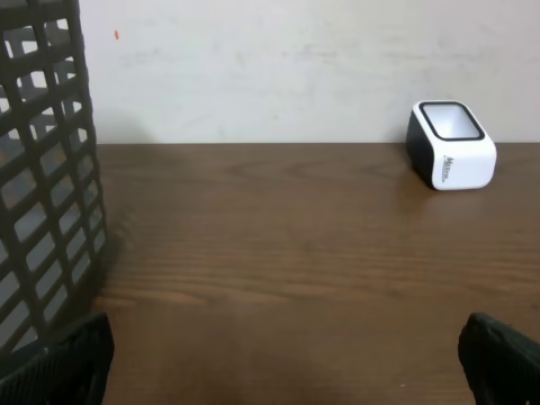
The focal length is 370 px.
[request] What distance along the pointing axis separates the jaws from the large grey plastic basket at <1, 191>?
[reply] Estimated 10.1 centimetres.
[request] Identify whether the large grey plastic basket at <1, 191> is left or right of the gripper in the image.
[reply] Pretty sure it's left.
